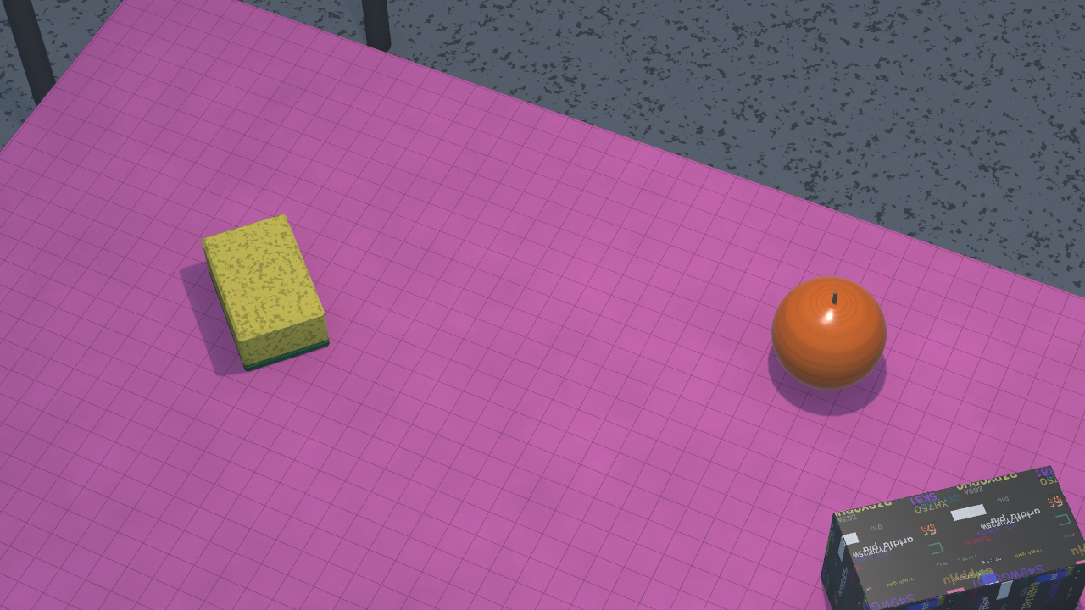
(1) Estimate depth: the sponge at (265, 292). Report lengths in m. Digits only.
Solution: 1.30
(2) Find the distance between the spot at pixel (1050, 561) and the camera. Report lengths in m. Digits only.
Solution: 1.14
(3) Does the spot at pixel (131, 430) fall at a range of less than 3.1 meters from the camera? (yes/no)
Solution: yes
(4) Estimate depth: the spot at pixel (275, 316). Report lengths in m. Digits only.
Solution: 1.29
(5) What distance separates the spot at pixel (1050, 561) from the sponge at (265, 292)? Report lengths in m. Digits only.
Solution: 0.50
